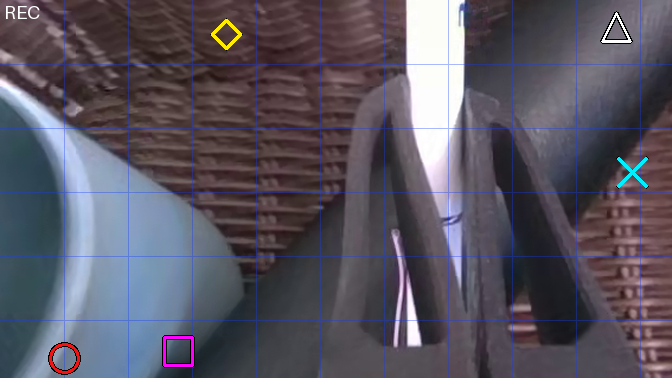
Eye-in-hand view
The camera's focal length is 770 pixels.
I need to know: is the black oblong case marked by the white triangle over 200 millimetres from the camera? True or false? false
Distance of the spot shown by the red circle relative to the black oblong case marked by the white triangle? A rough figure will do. 133 millimetres
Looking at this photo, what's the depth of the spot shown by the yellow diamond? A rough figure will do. 244 millimetres
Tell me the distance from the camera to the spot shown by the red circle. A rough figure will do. 129 millimetres
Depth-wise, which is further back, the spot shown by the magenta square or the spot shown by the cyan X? the spot shown by the cyan X
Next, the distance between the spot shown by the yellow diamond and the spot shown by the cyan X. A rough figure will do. 134 millimetres
